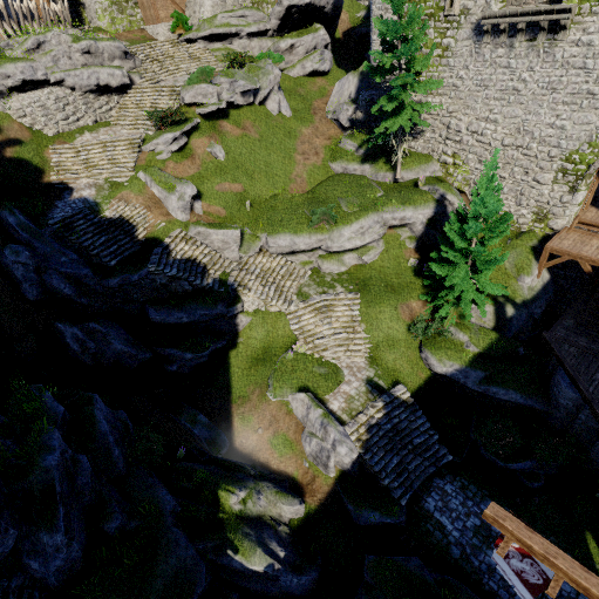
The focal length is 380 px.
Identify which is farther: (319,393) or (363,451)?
(319,393)

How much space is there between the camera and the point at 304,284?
901 inches

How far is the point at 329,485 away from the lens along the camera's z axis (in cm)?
1678

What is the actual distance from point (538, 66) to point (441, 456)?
66.0 feet

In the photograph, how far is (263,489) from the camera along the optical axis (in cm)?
1573

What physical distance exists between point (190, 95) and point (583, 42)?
21.2 m

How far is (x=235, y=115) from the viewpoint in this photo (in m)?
27.1

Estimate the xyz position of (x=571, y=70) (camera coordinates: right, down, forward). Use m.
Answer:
(13.11, -10.92, 19.42)

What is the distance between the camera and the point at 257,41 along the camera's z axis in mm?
32128

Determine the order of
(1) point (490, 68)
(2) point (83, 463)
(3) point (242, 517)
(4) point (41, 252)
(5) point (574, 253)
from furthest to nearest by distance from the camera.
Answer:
(1) point (490, 68) > (5) point (574, 253) > (4) point (41, 252) > (3) point (242, 517) > (2) point (83, 463)

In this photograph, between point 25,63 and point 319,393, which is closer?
point 319,393

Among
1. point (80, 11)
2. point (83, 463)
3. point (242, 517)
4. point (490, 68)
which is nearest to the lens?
point (83, 463)

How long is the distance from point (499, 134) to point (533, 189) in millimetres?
3736

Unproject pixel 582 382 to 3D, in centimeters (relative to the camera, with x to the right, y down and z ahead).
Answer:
(1216, 366, 1623)

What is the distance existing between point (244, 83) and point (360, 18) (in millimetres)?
18631

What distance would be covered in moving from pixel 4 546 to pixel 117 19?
122 ft

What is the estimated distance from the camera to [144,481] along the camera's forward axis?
1377 centimetres

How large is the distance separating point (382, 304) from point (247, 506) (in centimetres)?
1236

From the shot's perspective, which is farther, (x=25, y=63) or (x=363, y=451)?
(x=25, y=63)

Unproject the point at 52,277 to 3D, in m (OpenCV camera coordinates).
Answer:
(-11.99, -1.00, 18.01)

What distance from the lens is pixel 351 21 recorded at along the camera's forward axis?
124 ft

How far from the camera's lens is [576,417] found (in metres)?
16.6

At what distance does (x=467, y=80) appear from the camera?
23.0m
